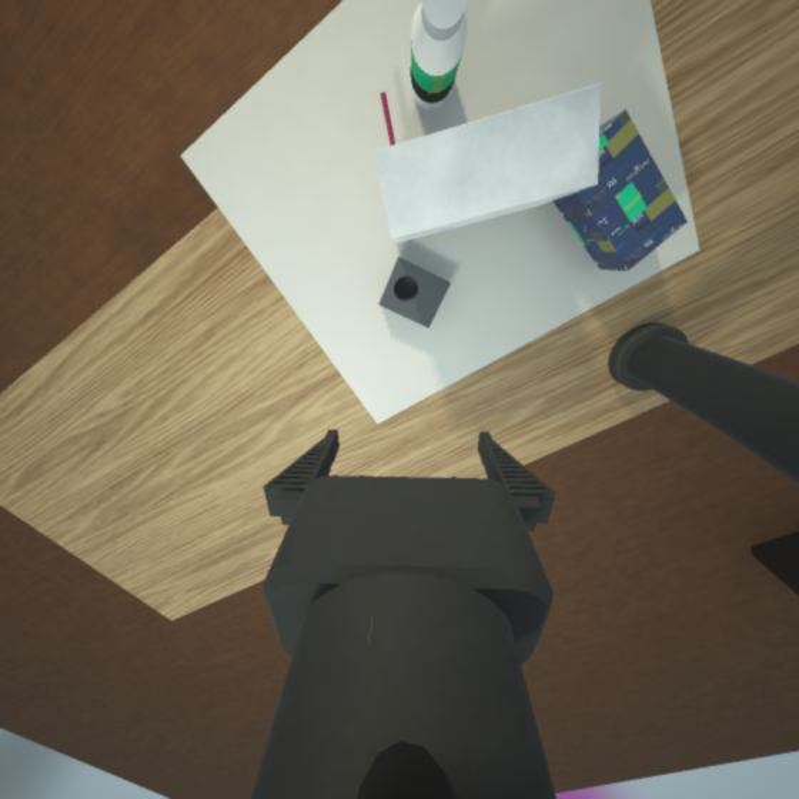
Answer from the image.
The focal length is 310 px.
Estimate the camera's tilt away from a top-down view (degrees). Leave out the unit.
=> 25
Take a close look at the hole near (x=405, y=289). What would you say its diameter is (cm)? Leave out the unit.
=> 3
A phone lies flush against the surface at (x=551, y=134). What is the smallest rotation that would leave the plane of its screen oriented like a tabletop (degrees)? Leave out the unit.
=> 0
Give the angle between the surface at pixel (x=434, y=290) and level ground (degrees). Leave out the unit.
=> 0
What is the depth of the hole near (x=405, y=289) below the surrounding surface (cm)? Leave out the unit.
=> 2
